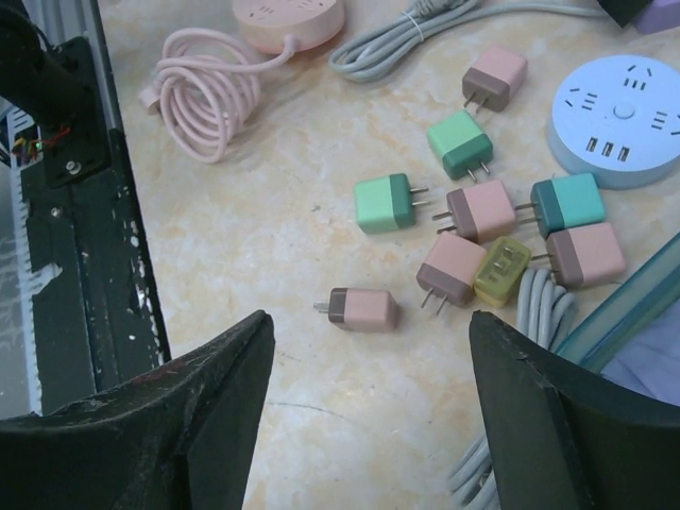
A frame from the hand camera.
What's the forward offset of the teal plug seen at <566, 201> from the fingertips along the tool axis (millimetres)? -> Roughly 175 mm
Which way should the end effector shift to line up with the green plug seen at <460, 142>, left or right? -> Right
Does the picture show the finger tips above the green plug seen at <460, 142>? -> No
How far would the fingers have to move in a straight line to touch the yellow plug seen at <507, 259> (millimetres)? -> Roughly 194 mm
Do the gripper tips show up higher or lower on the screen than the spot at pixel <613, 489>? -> Higher
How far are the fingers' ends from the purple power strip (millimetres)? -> Roughly 405 mm
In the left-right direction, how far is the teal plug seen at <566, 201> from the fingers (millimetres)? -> Right: 140 mm
